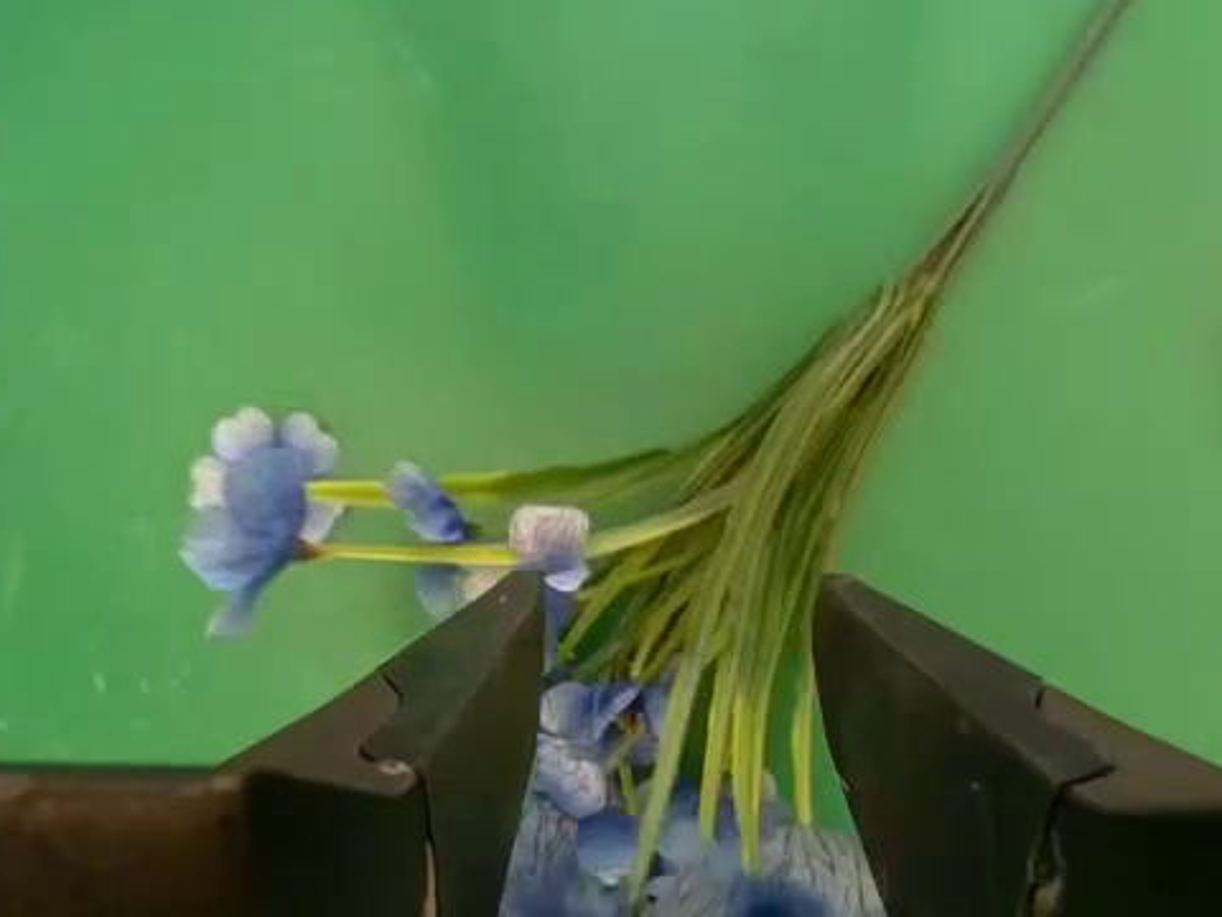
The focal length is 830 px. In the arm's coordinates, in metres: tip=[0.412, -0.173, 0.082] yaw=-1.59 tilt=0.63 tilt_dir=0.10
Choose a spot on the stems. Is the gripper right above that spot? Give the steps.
Stems: at (744, 635)
Going straight down, the gripper lands at: (663, 651)
Offset right in the image ≈ 0.019 m
Offset up in the image ≈ 0.003 m
Image right, in the arm's axes = (cos(yaw), sin(yaw)) = (cos(-1.59), sin(-1.59)) = (-0.019, -1.000)
Image up, in the arm's axes = (-sin(yaw), cos(yaw)) = (1.000, -0.019)
Move = offset right × image right + offset up × image up = 0.019 × (-0.019, -1.000) + 0.003 × (1.000, -0.019) = (0.003, -0.019) m
Target = tip + move = (0.412, -0.173) + (0.003, -0.019) = (0.415, -0.192) m
Length of the move = √(0.003² + (-0.019)²) = 0.019 m
Lined up (within 0.02 m)? 0.019 < 0.02, so yes
